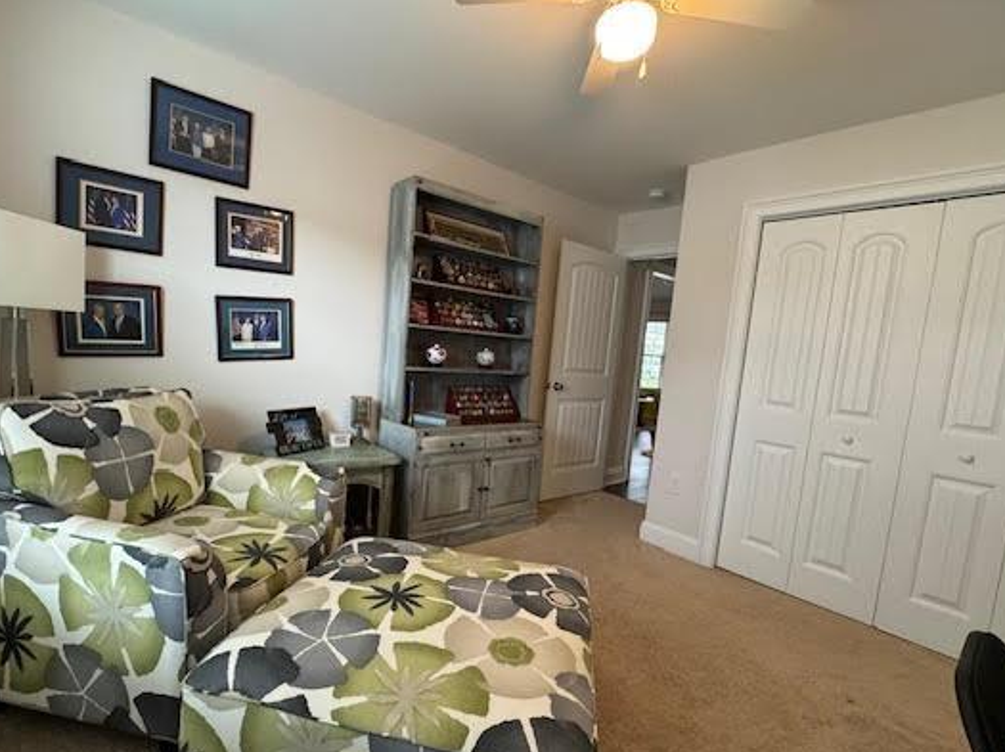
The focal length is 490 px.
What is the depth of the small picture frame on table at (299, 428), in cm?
247.3
